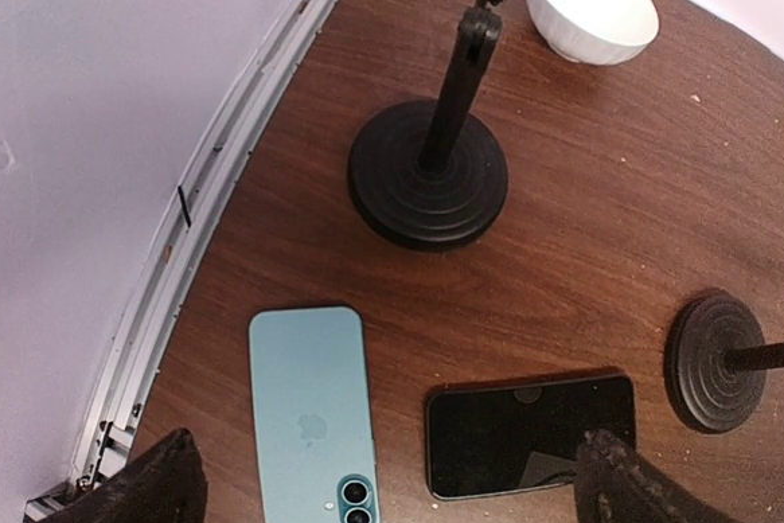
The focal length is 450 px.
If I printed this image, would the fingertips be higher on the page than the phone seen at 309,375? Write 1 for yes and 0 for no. 0
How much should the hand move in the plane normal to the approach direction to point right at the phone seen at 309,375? left 4.9 cm; down 10.3 cm
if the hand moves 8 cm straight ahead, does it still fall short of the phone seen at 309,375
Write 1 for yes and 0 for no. 1
